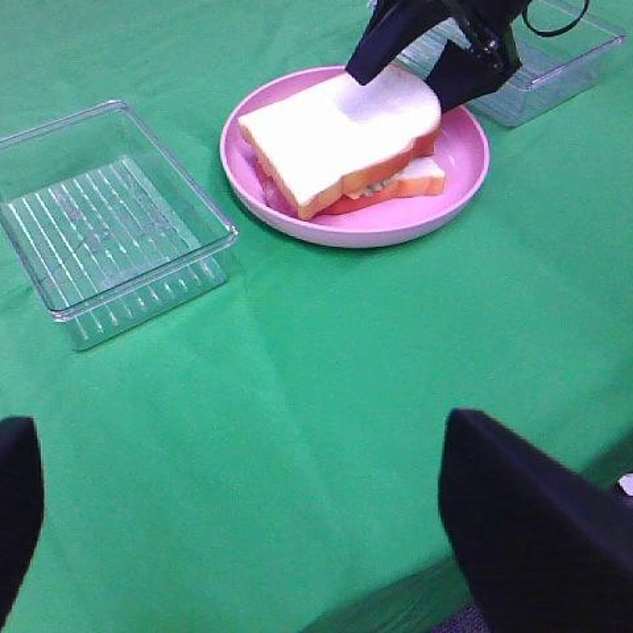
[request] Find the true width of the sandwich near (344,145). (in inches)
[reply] Edge to edge, the sandwich near (344,145) spans 5.5 inches.
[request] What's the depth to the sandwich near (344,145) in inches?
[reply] In this image, the depth of the sandwich near (344,145) is roughly 19.3 inches.
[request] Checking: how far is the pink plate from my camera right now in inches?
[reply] The pink plate is at a depth of 19.7 inches.
